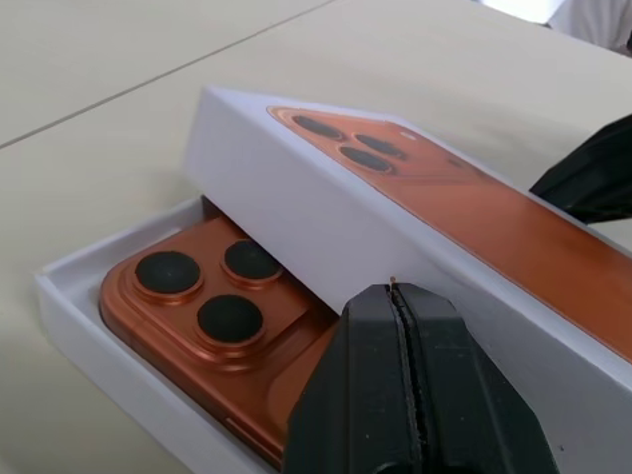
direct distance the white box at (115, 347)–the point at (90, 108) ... 16 cm
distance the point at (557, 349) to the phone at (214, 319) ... 7 cm
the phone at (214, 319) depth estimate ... 11 cm
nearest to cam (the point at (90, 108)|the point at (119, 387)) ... The point at (119, 387)
